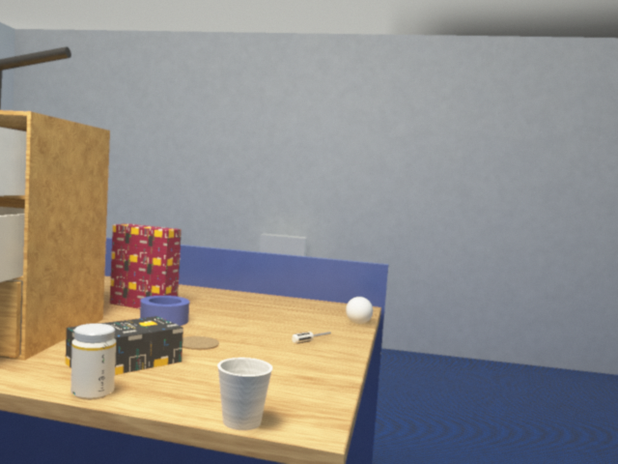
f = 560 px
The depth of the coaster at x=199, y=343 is 1110 mm.
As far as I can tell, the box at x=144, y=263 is 1357 mm from the camera.
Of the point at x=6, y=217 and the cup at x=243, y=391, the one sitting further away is the point at x=6, y=217.
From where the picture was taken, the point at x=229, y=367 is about 790 mm away.
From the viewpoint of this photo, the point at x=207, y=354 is 1060 mm away.
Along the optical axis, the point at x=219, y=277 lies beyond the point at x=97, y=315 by 492 mm.
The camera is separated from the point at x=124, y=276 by 1379 mm.
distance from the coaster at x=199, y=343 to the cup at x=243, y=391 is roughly 400 mm
